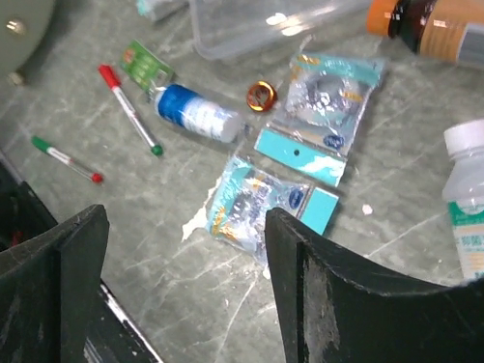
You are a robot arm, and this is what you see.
Q: Tapping the brown medicine bottle at (447, 24) on its right edge sends it which way, away from the centre or toward the centre of the image?
A: toward the centre
Q: Where, right or left, would the small white-capped bottle at (473, 189) be in a left-right mirrored copy of the picture?
A: left
Q: With image rows numbered from the top starting at zero, is the row number of the brown medicine bottle at (447, 24) smaller than that of the small white-capped bottle at (473, 189)?
A: yes
Q: Would the small white-capped bottle at (473, 189) sit on the left once the photo is rotated through 180 degrees?
A: yes
